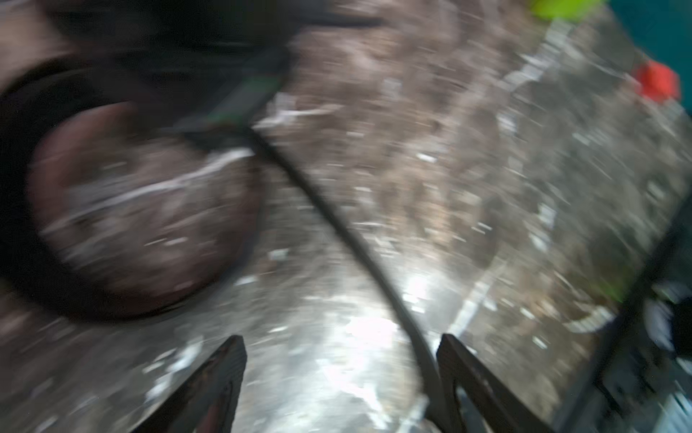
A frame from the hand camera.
Question: distance gripper fingertips→the strap located at (336, 225)? Tell me briefly.
Answer: 10.9 centimeters from the fingertips.

